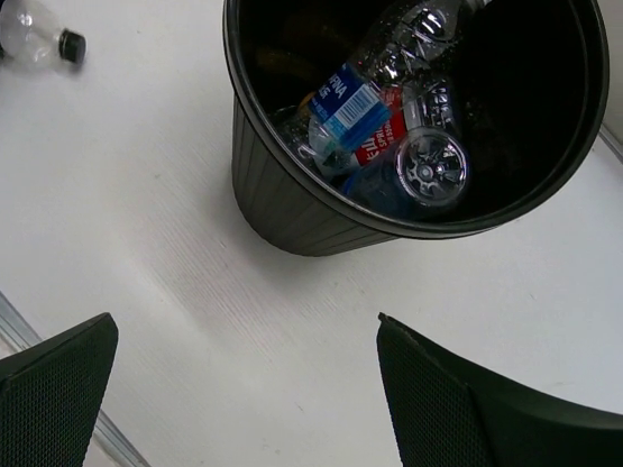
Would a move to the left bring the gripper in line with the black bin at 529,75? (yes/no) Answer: no
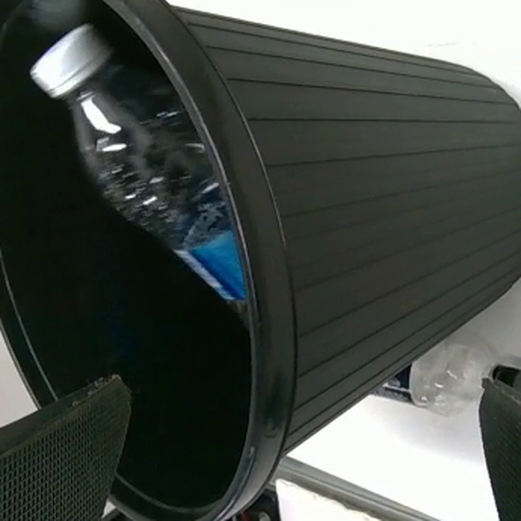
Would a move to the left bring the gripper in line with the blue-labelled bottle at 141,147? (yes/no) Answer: yes
